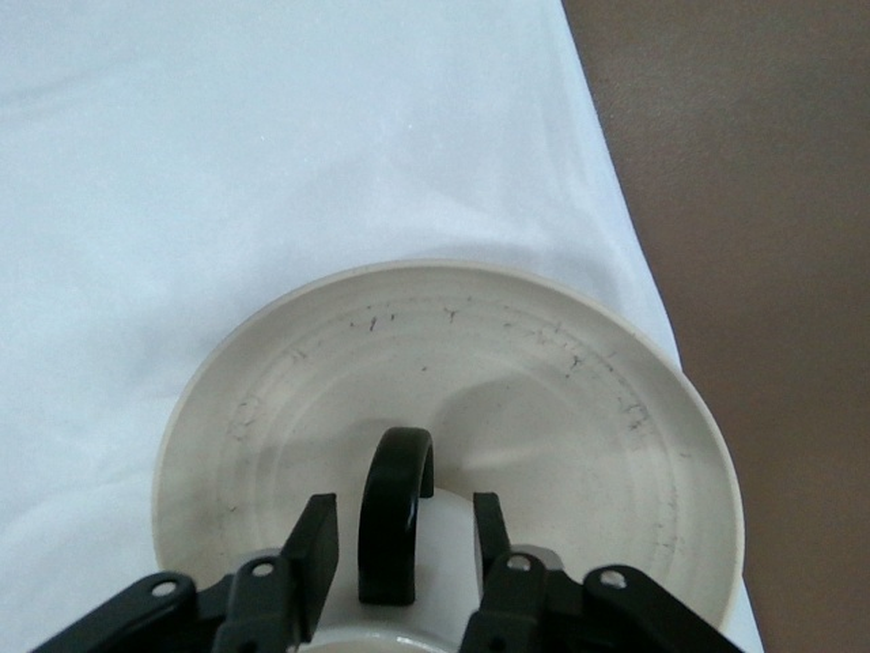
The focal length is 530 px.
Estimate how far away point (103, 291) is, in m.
0.205
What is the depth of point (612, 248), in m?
0.193
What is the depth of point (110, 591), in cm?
23.3
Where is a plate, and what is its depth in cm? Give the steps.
Pixel: (551, 407)
Endpoints: (174, 411), (728, 454)
Apparent span = sqrt((728 - 174)**2 + (454 - 411)**2) = 556 px
True span ~ 19.5 cm
Depth = focal length * true span / apparent span = 530 * 19.5 / 556 = 18.6 cm
